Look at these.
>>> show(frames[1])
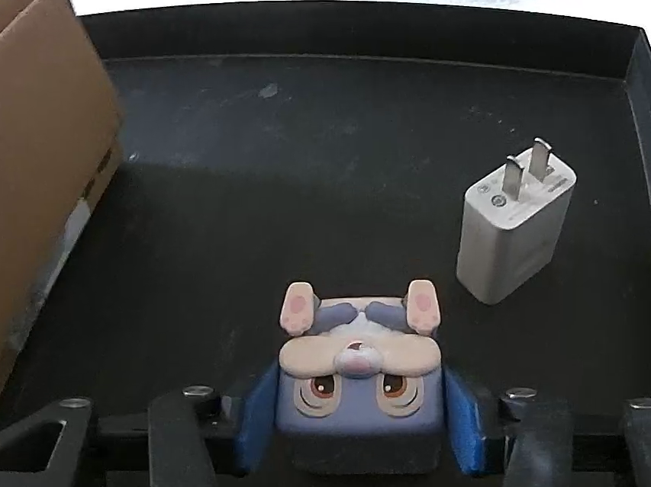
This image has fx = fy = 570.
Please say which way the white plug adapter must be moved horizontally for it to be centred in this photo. Left
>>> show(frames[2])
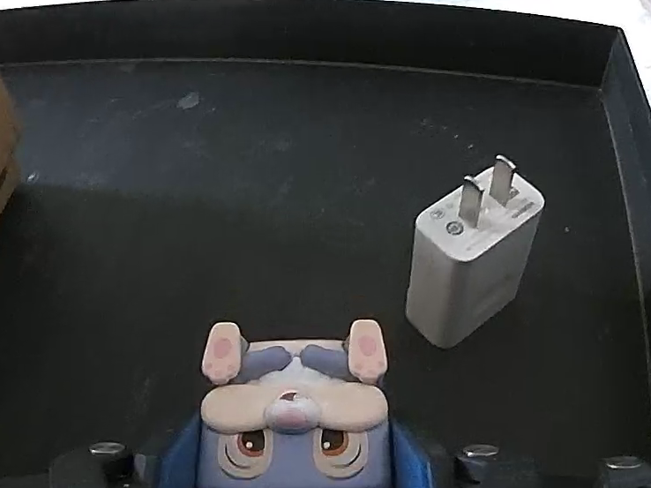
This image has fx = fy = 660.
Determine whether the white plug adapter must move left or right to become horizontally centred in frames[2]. Left
